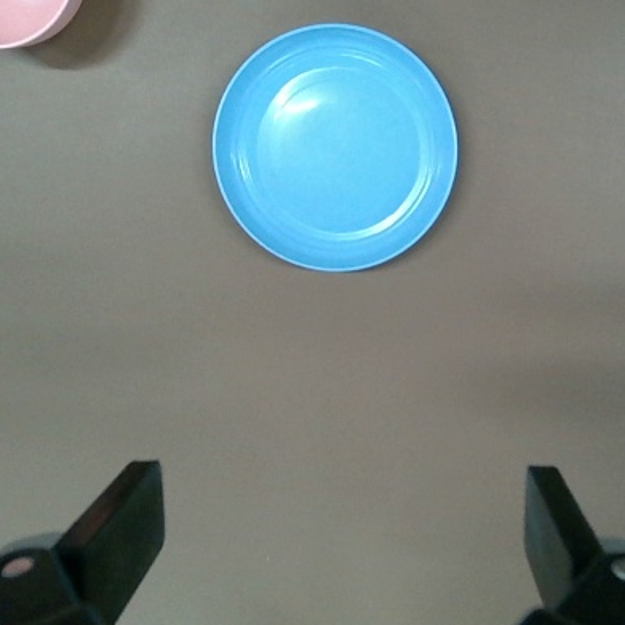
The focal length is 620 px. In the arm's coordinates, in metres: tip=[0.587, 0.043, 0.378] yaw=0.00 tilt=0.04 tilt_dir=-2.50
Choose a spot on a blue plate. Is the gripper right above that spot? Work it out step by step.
Blue plate: at (336, 146)
Going straight down, the gripper lands at: (388, 262)
Gap right in the picture ~ -0.042 m
Gap up in the picture ~ 0.100 m
Picture right, in the arm's axes = (cos(yaw), sin(yaw)) = (cos(0.00), sin(0.00)) = (1.000, 0.000)
Picture up, in the arm's axes = (-sin(yaw), cos(yaw)) = (0.000, 1.000)
Move = gap right * picture right + gap up * picture up = -0.042 * (1.000, 0.000) + 0.100 * (0.000, 1.000) = (-0.042, 0.100) m
New position = tip + move = (0.587, 0.043) + (-0.042, 0.100) = (0.545, 0.143) m
Distance to move = sqrt((-0.042)**2 + 0.100**2) = 0.108 m
Lined up (within 0.02 m)? 0.108 >= 0.02, so no
